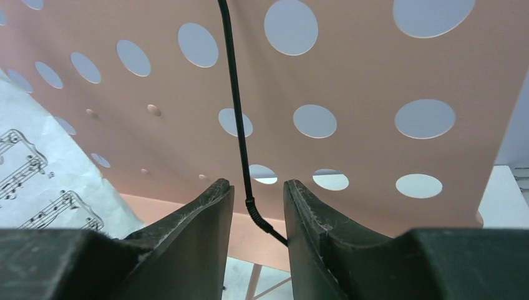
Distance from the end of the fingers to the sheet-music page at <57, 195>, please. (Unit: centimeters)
10.4

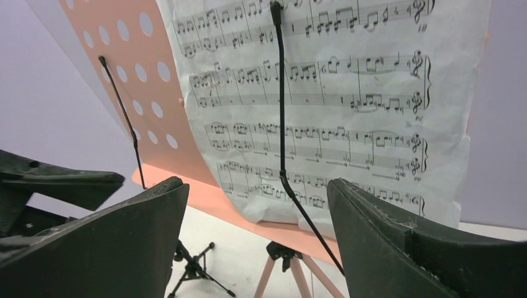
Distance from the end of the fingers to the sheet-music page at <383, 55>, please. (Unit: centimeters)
9.3

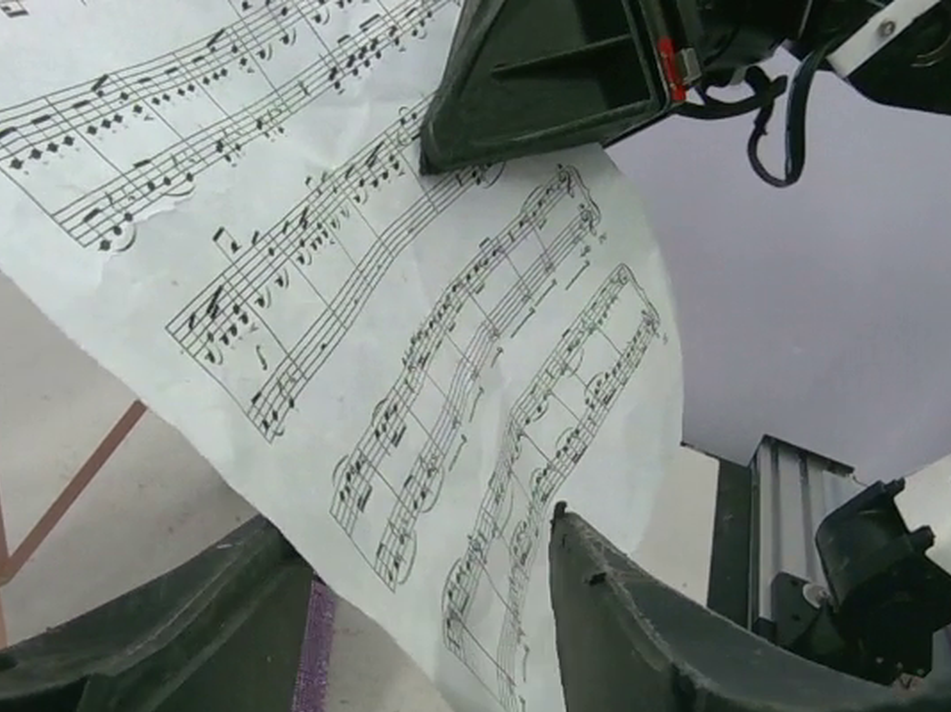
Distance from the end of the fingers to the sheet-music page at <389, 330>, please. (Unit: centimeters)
5.7

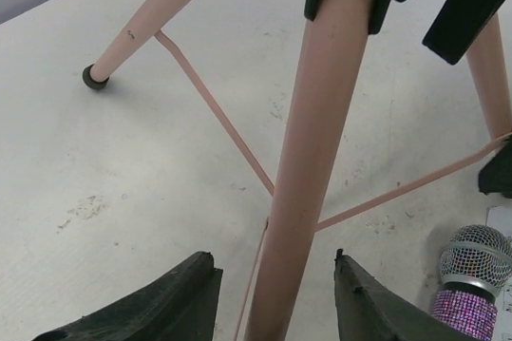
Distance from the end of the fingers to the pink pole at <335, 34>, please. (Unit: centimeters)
8.4

